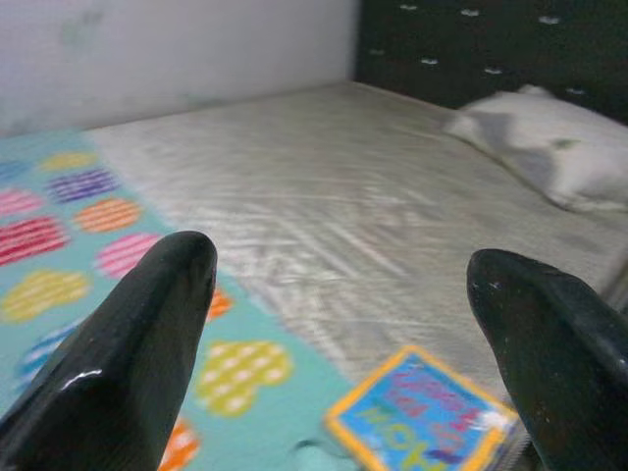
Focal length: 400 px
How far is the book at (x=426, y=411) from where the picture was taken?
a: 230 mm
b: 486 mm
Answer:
b: 486 mm
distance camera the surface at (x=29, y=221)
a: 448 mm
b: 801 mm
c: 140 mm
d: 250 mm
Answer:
b: 801 mm
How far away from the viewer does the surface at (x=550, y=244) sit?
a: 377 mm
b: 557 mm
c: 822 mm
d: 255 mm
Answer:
c: 822 mm
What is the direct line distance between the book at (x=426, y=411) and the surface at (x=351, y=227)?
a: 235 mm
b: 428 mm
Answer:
b: 428 mm
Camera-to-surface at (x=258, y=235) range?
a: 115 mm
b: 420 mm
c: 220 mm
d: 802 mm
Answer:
d: 802 mm
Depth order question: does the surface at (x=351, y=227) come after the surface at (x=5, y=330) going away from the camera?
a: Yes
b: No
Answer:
a: Yes
